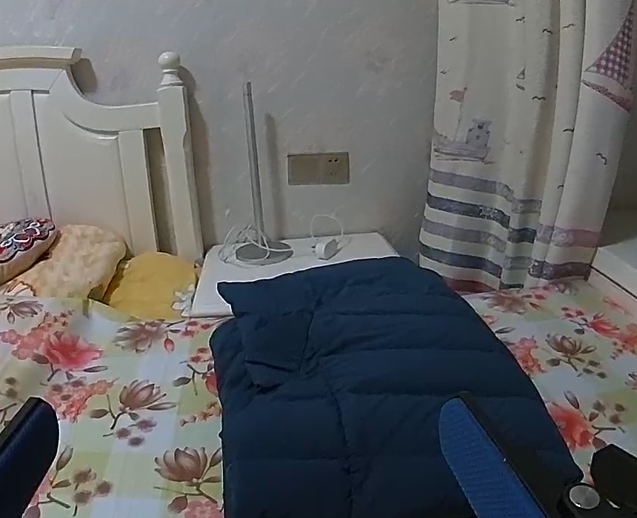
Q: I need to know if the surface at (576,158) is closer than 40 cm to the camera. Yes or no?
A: No
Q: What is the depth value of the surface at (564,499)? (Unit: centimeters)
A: 6.7 cm
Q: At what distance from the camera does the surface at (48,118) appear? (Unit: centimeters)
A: 107.4 cm
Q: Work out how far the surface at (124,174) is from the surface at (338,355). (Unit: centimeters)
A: 103.9 cm
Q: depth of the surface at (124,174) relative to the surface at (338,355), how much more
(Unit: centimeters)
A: 82.6 cm
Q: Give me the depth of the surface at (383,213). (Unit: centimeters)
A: 136.1 cm
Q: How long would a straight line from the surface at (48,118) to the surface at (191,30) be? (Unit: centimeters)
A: 47.3 cm
